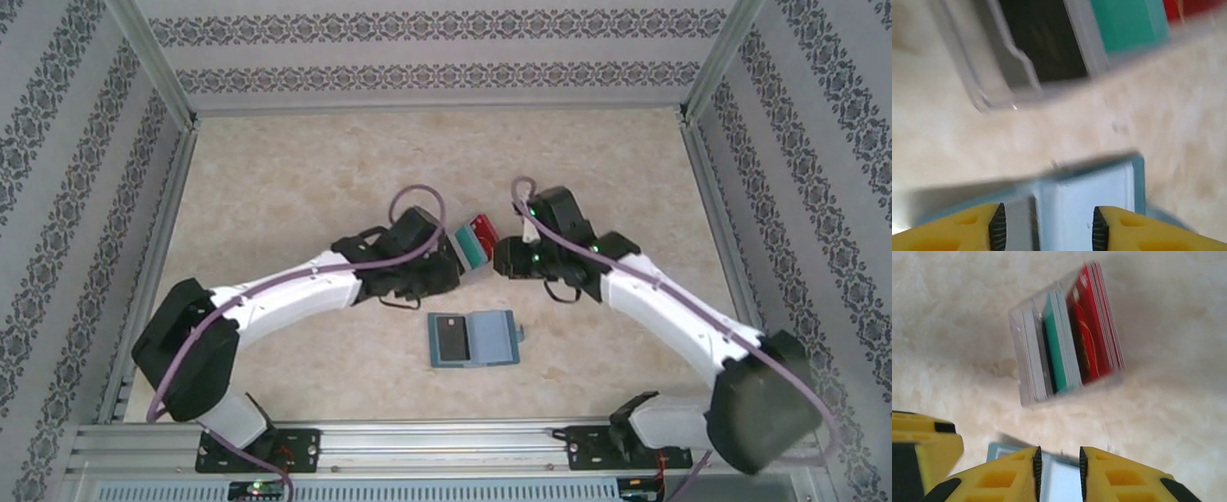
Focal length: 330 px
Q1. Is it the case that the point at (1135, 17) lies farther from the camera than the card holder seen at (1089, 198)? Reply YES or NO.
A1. NO

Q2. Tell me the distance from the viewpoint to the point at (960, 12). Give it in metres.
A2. 0.16

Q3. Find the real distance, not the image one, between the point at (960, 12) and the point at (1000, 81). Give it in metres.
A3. 0.04

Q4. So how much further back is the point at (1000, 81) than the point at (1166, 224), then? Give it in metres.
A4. 0.10

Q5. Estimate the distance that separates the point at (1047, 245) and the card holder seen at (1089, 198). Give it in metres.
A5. 0.04

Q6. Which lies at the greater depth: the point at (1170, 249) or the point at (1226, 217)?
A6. point at (1226, 217)

